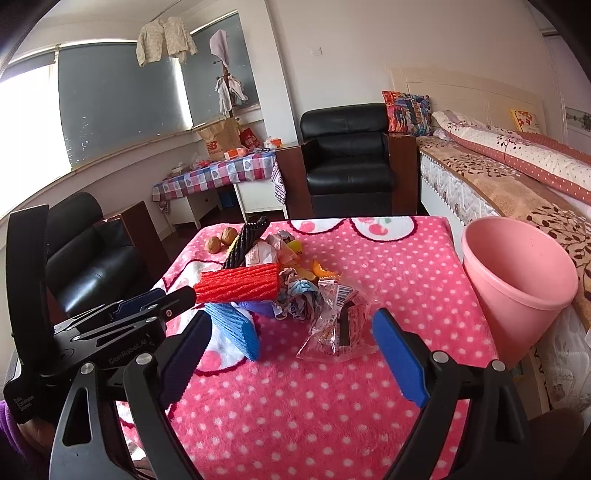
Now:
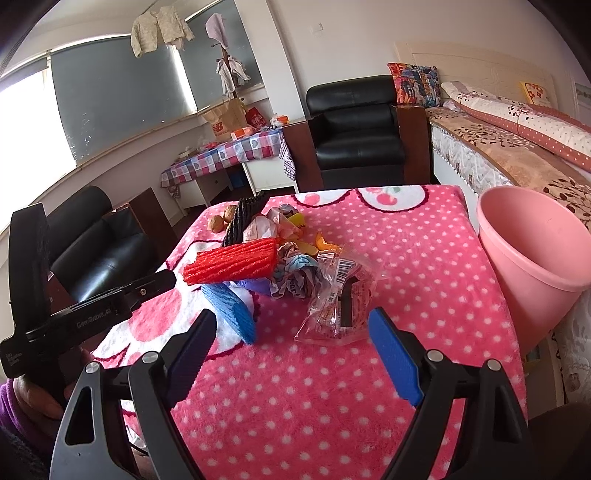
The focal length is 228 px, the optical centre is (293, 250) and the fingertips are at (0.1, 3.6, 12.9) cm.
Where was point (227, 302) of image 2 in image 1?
[235, 321]
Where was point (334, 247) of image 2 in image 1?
[333, 275]
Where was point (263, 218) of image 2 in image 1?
[265, 243]
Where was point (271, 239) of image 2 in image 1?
[274, 265]
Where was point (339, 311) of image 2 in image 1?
[338, 331]
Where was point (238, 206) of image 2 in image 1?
[242, 231]
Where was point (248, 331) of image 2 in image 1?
[252, 349]
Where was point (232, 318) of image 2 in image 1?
[239, 336]
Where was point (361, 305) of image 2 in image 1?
[357, 327]
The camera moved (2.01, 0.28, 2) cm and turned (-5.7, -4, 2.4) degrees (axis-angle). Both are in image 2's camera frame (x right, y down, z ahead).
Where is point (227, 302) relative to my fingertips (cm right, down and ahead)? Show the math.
Same point in image 1: (235, 321)
Lens distortion: small
Corrected for the turn = (235, 321) rotated by (5.7, 4, -2.4) degrees = (255, 298)
Disparity in x = 255 − 227 = 28 px
Pixels from centre = 255 − 293 = -38 px
Depth = (focal length × move right − pixels from centre × move ahead) / disparity = (228 × 2.01 − (-38) × 2) / 28 = (458.28 − (-76)) / 28 = 534.28 / 28 = 19.1 cm
Right of the camera ≈ -5.8 cm
Down from the camera ≈ 4.5 cm
Offset = (right, down, depth) − fingertips = (-5.8, 4.5, 19.1) − (0.1, 3.6, 12.9) = (-5.9, 0.9, 6.2) cm
Is that point where the fingertips would close? no
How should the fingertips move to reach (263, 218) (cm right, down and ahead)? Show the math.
Same point in image 1: (265, 243)
Lens distortion: small
Corrected for the turn = (265, 243) rotated by (5.7, 4, -2.4) degrees = (280, 221)
Disparity in x = 280 − 263 = 17 px
Pixels from centre = 280 − 293 = -13 px
Depth = (focal length × move right − pixels from centre × move ahead) / disparity = (228 × 2.01 − (-13) × 2) / 17 = (458.28 − (-26)) / 17 = 484.28 / 17 = 28.5 cm
Right of the camera = (x − centre x) × depth / focal length = (263 − 293) × 28.5 / 228 = -3.8 cm
Down from the camera = (y − centre y) × depth / focal length = (218 − 250) × 28.5 / 228 = -4.0 cm
Offset = (right, down, depth) − fingertips = (-3.8, -4.0, 28.5) − (0.1, 3.6, 12.9) = (-3.9, -7.6, 15.6) cm
Is that point where the fingertips would close? no
